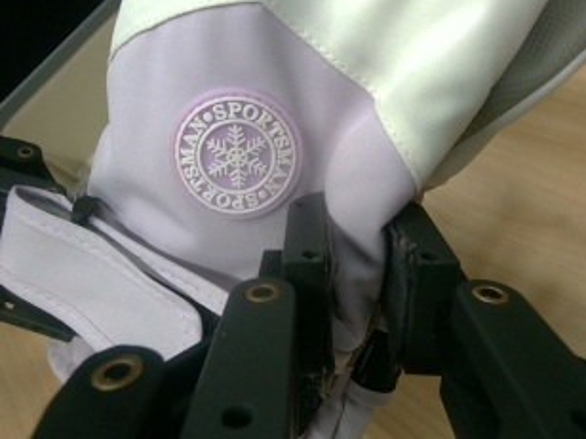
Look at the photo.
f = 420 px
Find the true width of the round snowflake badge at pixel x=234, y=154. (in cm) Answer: Something like 2.7 cm.
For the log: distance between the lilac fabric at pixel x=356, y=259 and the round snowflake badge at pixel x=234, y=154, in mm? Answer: Approximately 36 mm.
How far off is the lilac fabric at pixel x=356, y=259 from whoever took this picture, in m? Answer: Estimated at 0.095 m.
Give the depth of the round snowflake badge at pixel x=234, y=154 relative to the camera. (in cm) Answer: That's 9.1 cm.
